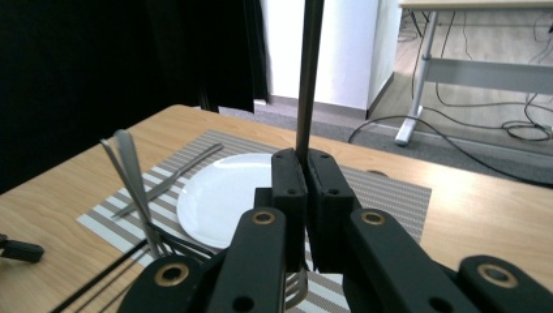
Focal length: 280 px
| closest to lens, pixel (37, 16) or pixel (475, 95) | Pixel (37, 16) |
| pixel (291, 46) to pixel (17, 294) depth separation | 145.3 cm |
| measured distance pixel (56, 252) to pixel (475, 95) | 234.1 cm |
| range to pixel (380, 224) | 6.8 cm |
